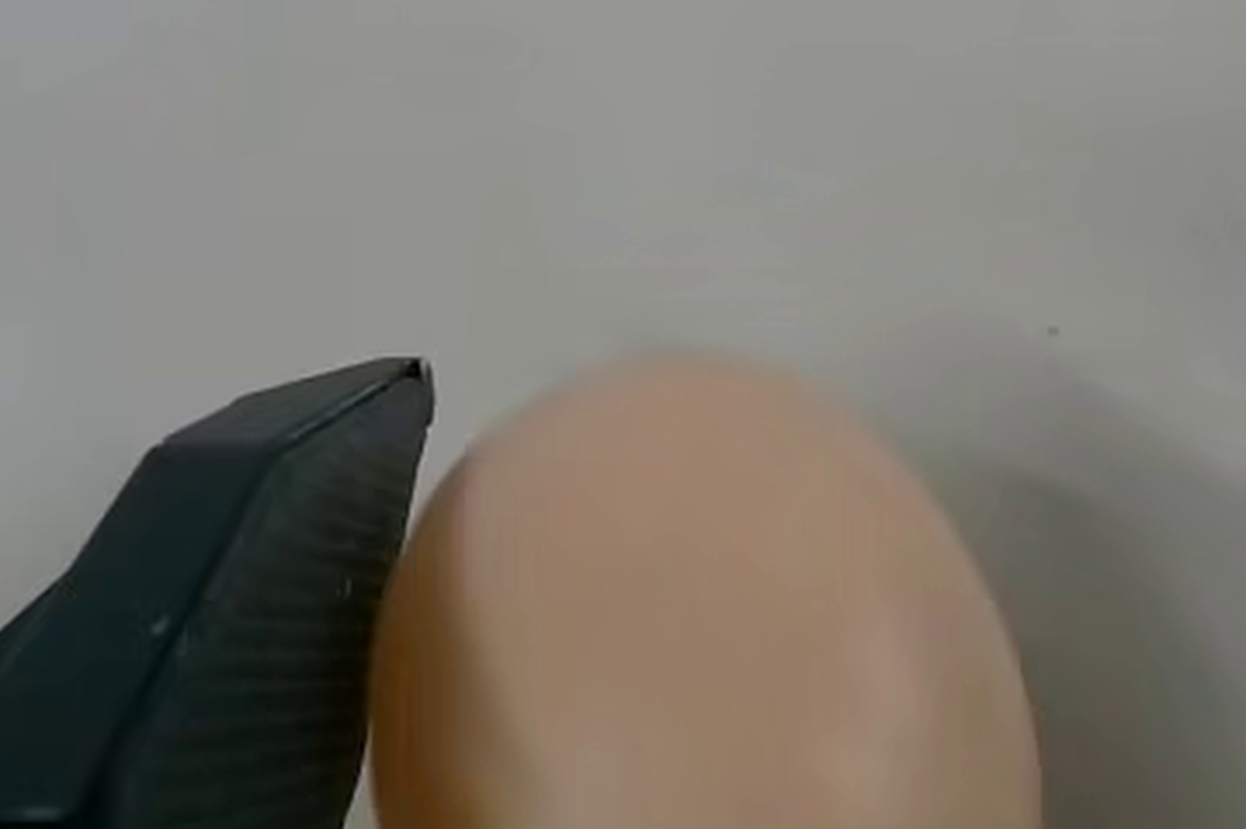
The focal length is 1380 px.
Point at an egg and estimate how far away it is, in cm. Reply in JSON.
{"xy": [709, 740], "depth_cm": 7.6}
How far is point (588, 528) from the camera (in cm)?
8.4
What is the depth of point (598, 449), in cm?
8.7
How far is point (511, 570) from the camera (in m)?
0.082
